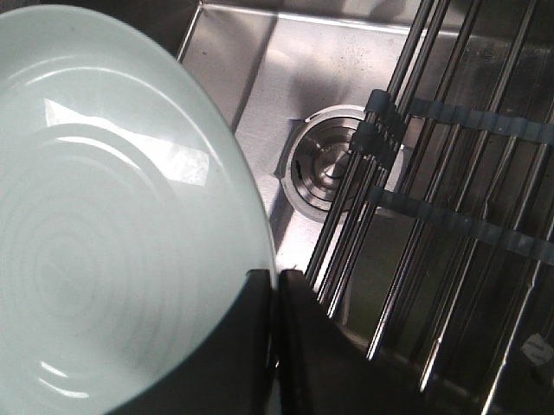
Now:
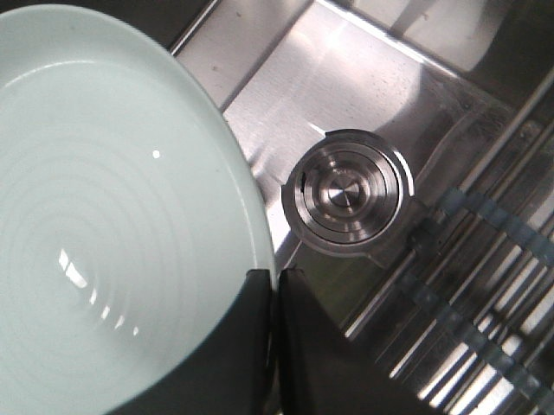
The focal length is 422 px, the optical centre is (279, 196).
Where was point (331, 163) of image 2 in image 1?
[318, 144]
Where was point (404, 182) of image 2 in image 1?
hidden
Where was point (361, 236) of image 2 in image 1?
hidden
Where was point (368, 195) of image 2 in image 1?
hidden
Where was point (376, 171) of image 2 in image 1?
hidden
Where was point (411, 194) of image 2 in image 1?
hidden
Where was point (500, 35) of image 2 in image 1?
out of view
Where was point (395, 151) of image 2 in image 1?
hidden
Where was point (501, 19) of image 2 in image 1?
out of view
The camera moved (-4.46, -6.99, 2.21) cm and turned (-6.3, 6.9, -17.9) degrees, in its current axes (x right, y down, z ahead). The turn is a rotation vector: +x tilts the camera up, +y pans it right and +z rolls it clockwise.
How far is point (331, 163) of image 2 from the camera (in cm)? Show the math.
Same point in image 1: (318, 144)
Lens distortion: small
With the camera's turn undone = (318, 144) rotated by (6.3, -6.9, 17.9) degrees = (290, 104)
Shift in y = 104 - 163 = -59 px
Pixels from centre = 104 - 196 = -92 px
Depth = (focal length * move down - pixels from centre * move ahead) / shift = (422 * (-6.99) - (-92) * 2.21) / (-59) = (-2949.78 - (-203.32)) / (-59) = -2746.46 / (-59) = 46.6 cm
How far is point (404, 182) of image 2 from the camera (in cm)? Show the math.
Same point in image 1: hidden, so can't triangulate
Depth by eye ≈ 43.8 cm
